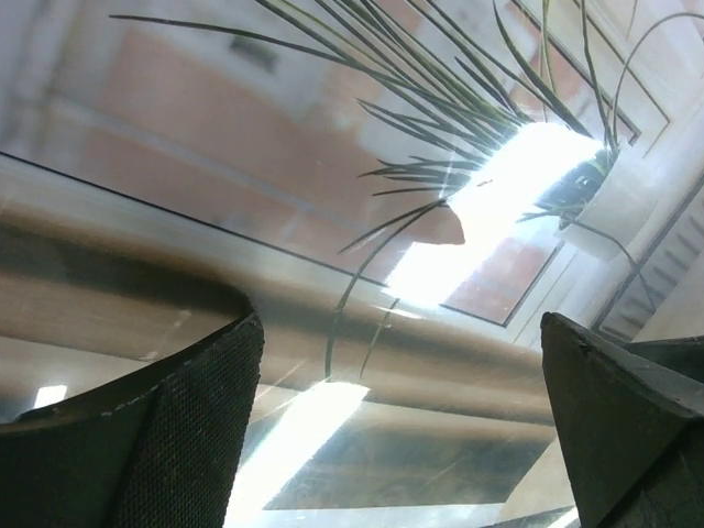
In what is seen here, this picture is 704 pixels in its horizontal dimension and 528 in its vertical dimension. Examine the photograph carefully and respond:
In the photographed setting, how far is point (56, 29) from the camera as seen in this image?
104mm

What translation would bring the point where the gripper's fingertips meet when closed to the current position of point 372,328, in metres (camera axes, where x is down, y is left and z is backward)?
(0.005, 0.008, -0.032)

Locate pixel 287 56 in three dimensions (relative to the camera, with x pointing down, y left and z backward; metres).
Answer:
(-0.053, 0.016, -0.123)

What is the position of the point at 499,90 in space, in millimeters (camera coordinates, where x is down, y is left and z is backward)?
(-56, -48, -150)

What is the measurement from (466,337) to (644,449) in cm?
12.2

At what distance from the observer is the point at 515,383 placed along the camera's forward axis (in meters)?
0.236

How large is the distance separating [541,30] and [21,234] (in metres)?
0.156

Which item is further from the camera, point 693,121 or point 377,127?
point 693,121

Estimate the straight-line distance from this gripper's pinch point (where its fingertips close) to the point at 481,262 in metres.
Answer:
0.055

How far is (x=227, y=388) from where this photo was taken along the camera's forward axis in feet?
0.396

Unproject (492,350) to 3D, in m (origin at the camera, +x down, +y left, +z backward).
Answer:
(0.040, -0.066, -0.216)

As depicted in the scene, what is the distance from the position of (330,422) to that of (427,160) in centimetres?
11.3

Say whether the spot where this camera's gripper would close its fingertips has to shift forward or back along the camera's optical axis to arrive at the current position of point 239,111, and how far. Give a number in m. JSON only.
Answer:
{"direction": "back", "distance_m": 0.023}

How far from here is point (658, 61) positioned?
16.9 centimetres

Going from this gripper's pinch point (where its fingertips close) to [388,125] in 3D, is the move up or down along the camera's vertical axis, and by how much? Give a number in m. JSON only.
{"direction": "up", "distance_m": 0.061}

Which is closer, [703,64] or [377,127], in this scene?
[377,127]

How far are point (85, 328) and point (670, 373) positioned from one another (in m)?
0.147

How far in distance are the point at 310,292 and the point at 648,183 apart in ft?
0.523

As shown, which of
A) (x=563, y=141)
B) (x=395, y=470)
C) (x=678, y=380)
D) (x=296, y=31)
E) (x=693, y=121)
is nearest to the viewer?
(x=678, y=380)

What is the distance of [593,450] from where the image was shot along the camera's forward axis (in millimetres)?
104

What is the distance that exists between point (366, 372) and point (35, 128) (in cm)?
13.2

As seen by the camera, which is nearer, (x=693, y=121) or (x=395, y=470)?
(x=693, y=121)

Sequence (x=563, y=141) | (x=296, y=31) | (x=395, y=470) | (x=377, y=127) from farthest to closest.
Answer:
(x=395, y=470), (x=563, y=141), (x=377, y=127), (x=296, y=31)

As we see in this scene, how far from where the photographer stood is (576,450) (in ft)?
0.370

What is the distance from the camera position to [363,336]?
0.592ft

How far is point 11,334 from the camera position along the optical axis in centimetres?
13.2

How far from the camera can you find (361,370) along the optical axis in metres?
0.189
